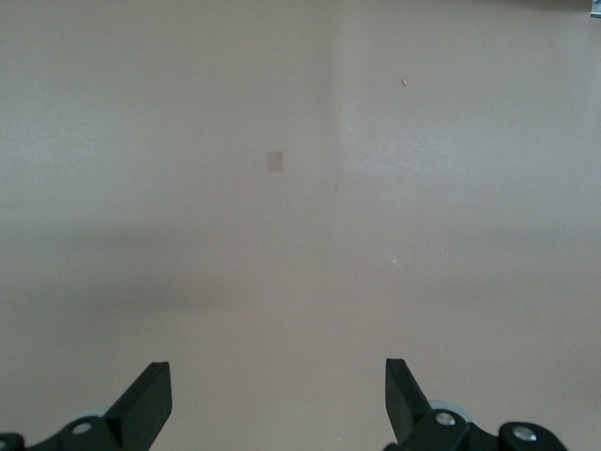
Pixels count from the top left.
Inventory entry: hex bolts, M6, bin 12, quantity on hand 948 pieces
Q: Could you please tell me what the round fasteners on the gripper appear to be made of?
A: They appear to be made of shiny, silvery metal.
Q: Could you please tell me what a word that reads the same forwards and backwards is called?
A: A palindrome
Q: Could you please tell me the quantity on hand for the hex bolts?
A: There are 948 pieces of the hex bolts on hand.
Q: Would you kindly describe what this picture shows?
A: Two black gripper fingers reach in from the bottom edge over a mostly bare, slightly shiny beige-grey surface with a small square mark and a few tiny specks.
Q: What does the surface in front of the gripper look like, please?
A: A plain, smooth, beige-grey surface
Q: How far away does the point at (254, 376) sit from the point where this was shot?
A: Around 585 mm.
